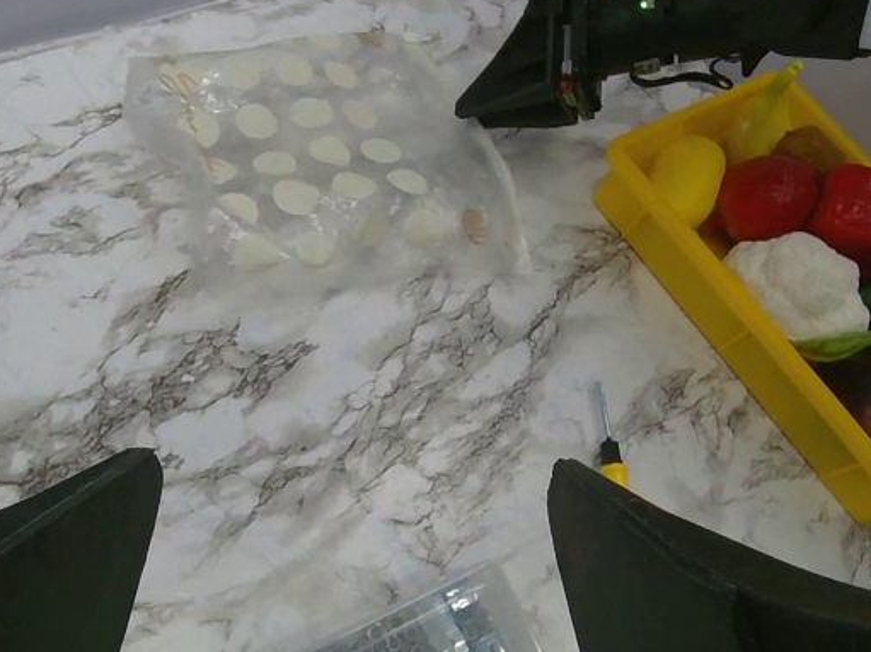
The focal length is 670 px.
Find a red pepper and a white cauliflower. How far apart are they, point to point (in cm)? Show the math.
Red pepper: at (866, 215), depth ≈ 51.5 cm
White cauliflower: at (801, 281), depth ≈ 49.1 cm
Offset across the image ≈ 8.7 cm
Depth offset = 51.5 - 49.1 = 2.4 cm
Total distance = √(offset across the image² + depth offset²) = √(8.7² + 2.4²) = 9.0 cm
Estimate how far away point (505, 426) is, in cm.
48.2
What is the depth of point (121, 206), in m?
0.485
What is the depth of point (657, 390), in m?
0.524
